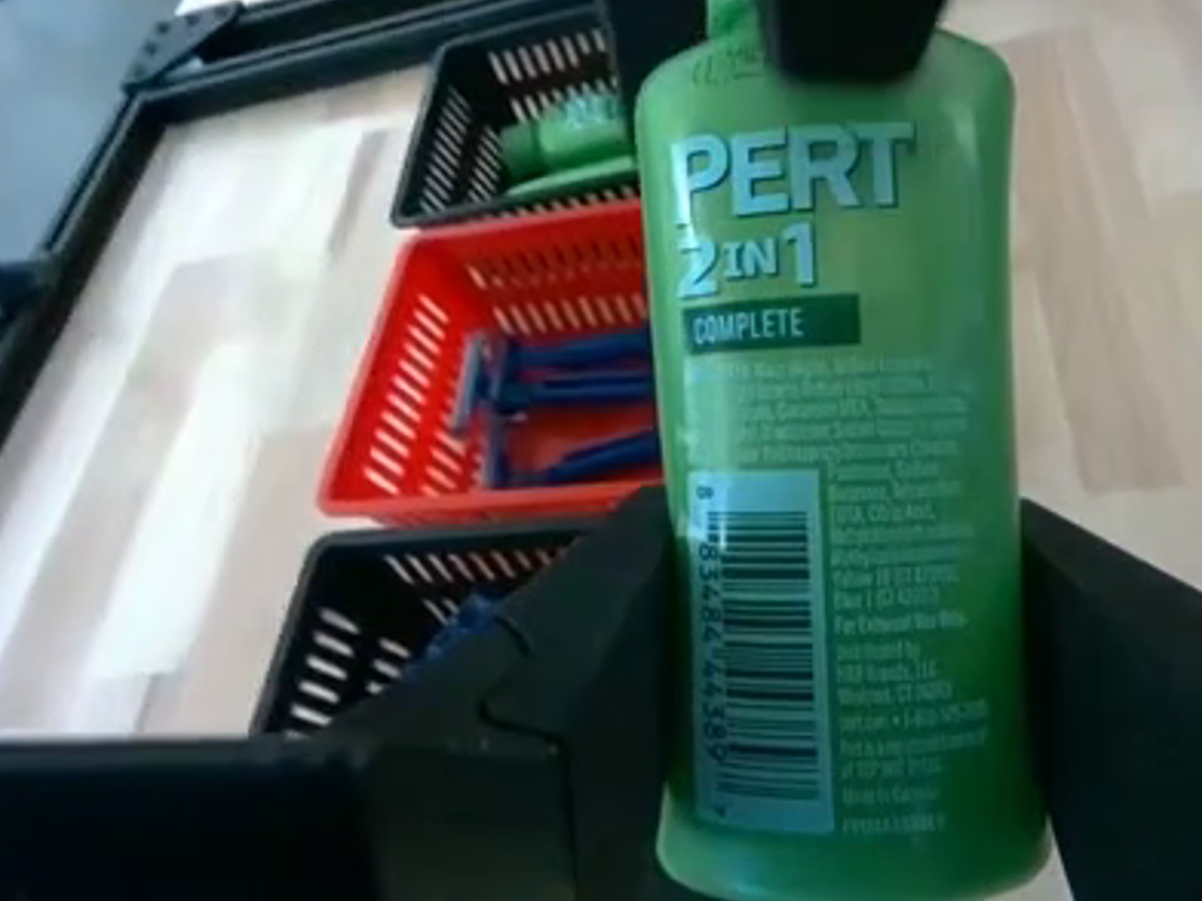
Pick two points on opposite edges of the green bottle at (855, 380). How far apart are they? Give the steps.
True size ≈ 3.1 cm
Edges: (660, 387), (1009, 375)
Size in the image = √((1009 - 660)² + (387 - 375)²) = 349 px
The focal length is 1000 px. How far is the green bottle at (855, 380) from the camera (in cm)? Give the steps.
Distance = focal length · true size / size in the image = 1000 · 3.1 / 349 = 8.9 cm
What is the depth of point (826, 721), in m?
0.083
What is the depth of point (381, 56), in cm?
52.8
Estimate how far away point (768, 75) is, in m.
0.086
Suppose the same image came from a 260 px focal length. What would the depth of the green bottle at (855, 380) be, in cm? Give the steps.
Distance = focal length · true size / size in the image = 260 · 3.1 / 349 = 2.3 cm
